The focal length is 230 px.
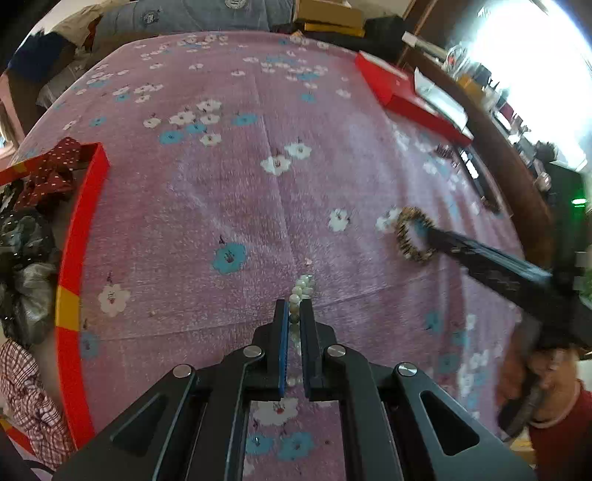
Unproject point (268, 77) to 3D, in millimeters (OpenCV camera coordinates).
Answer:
(-38, -248, 263)

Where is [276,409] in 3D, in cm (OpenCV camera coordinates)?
(-1.1, 10.1, 11.6)

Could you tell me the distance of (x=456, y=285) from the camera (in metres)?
0.193

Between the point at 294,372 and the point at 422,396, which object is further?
the point at 294,372

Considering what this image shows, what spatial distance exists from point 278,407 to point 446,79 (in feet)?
3.222

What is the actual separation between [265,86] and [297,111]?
7.0cm

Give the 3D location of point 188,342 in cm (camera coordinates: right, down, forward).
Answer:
(-6.5, 5.8, 12.0)

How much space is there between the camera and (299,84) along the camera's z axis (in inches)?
10.71

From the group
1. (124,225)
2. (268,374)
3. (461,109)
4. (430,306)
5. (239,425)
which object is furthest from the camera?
(461,109)

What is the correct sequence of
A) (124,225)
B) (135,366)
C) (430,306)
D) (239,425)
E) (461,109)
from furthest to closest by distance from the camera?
(461,109)
(430,306)
(124,225)
(135,366)
(239,425)

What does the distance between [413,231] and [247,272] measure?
16.2 centimetres

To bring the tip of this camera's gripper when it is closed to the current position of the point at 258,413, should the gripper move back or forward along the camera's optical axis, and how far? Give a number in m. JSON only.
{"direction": "back", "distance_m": 0.019}

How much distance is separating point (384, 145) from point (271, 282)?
0.740 ft

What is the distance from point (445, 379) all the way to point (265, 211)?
8.66 inches

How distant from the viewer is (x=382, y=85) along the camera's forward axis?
306mm

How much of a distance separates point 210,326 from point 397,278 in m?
0.149

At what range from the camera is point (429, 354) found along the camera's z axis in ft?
0.505

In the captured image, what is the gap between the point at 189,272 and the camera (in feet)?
0.450

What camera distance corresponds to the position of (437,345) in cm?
15.9

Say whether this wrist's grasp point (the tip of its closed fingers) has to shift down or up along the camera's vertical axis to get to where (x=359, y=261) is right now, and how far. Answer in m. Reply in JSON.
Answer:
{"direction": "up", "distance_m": 0.023}

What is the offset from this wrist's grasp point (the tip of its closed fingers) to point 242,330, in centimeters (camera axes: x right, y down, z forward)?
(-3.2, 1.7, 0.1)

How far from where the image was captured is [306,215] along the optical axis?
0.587ft

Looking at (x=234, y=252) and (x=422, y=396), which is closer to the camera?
(x=422, y=396)

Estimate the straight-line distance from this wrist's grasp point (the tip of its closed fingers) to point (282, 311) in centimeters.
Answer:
2.7

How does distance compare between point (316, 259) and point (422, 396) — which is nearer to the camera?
point (422, 396)

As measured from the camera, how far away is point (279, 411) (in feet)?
0.377

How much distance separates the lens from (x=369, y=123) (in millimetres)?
267
